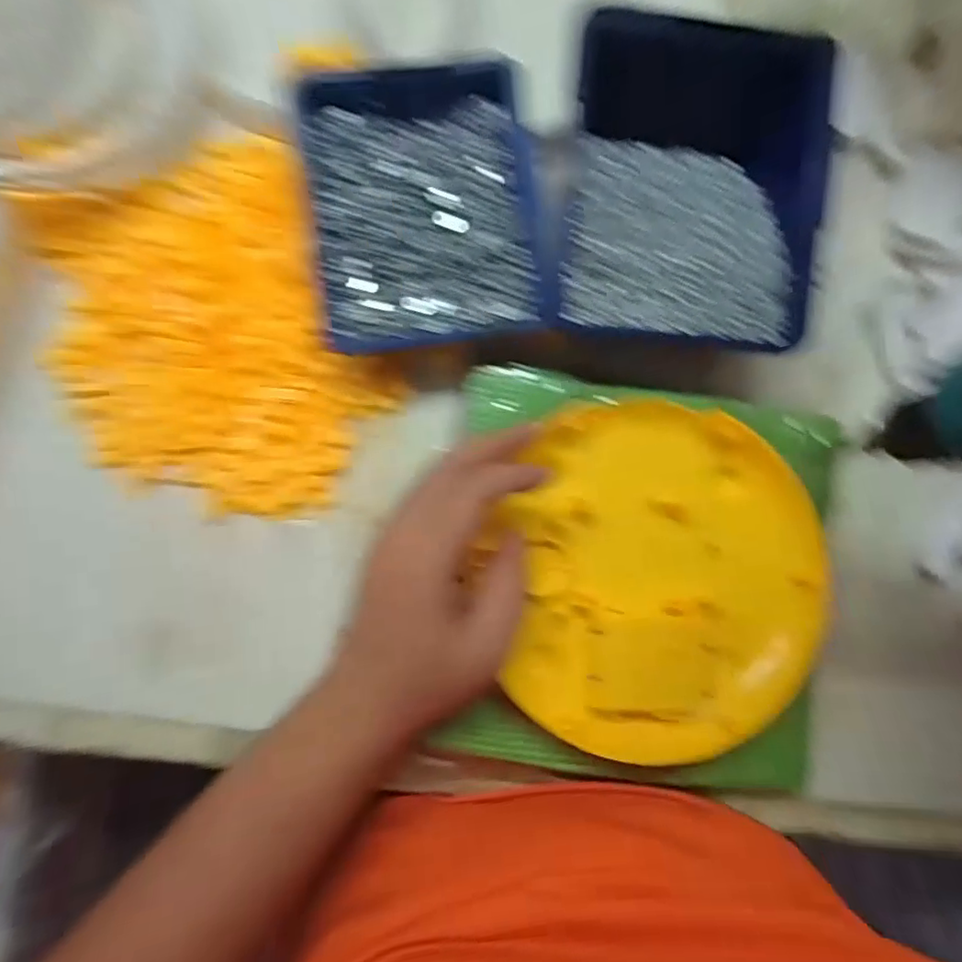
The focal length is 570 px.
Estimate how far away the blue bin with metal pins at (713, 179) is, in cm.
31.6
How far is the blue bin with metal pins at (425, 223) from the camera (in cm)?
30.9
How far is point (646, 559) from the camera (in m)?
0.296
